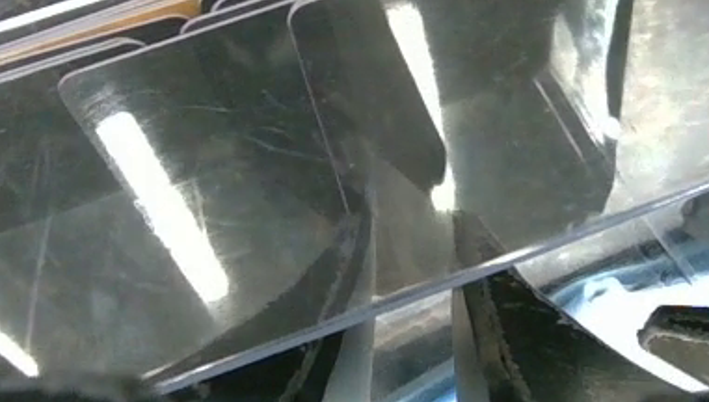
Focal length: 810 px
Tell me the distance from the viewpoint to the point at (8, 49).
A) 12 cm
B) 1 cm
C) 3 cm
D) 6 cm
A) 12 cm
How far into the scene is the point at (244, 348), counting from the camera?
A) 4 cm
B) 1 cm
C) 2 cm
D) 9 cm
D) 9 cm
At what distance from the camera does the point at (309, 138) appear?
A) 27 cm
B) 13 cm
B) 13 cm
I want to know how far the point at (54, 103) is from the camera.
A) 12 cm
B) 6 cm
C) 25 cm
A) 12 cm
Is the point at (626, 315) nearer to the camera than the point at (378, 177), or the other way round?
A) the point at (378, 177)
B) the point at (626, 315)
A) the point at (378, 177)
Length of the straight line joining the point at (309, 138) and the point at (54, 103)?
A) 7 cm
B) 4 cm
B) 4 cm
